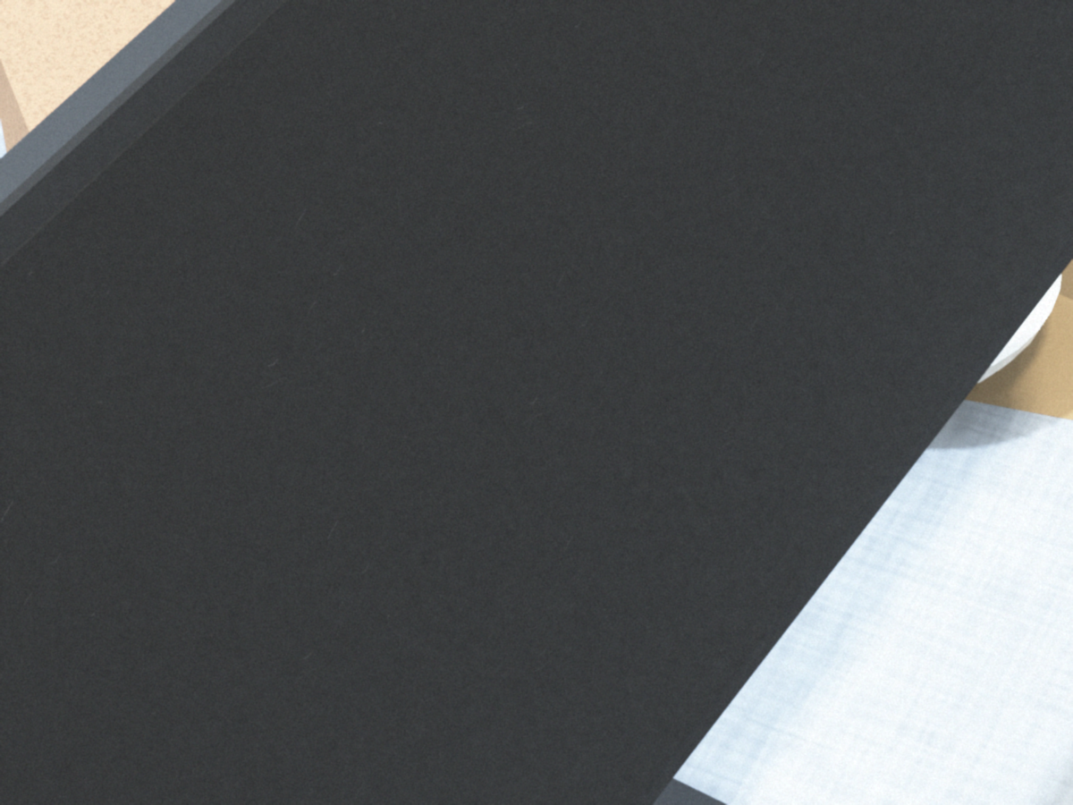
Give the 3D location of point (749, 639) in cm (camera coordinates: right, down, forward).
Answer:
(5.3, 5.9, 85.2)

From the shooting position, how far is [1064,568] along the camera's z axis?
3.353ft

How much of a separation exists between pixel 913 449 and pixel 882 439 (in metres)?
0.029

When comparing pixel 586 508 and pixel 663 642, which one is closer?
pixel 586 508

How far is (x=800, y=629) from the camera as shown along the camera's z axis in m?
1.008

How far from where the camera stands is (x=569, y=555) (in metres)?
0.729

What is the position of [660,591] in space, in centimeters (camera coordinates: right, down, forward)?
(2.8, 4.3, 78.5)

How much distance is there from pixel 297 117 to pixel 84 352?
5.7 cm

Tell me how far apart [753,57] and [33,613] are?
23.3cm

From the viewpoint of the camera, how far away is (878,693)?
0.990 metres

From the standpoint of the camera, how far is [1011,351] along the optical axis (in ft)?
3.424

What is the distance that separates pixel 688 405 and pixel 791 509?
0.311ft

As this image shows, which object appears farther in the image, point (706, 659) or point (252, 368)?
point (706, 659)

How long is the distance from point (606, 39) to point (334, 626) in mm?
122

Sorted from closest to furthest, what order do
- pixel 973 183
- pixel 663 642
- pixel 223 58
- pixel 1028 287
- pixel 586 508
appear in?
pixel 223 58 → pixel 586 508 → pixel 663 642 → pixel 973 183 → pixel 1028 287

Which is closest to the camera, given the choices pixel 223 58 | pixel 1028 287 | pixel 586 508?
pixel 223 58

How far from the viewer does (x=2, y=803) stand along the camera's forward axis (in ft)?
1.837

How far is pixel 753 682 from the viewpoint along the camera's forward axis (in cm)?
99.5

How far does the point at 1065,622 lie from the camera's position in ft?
3.304

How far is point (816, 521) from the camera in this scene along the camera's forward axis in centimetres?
86.2

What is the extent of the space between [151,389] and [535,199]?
120 mm

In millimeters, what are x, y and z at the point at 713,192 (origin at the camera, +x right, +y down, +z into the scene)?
(37, -44, 721)

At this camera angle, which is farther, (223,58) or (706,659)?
(706,659)
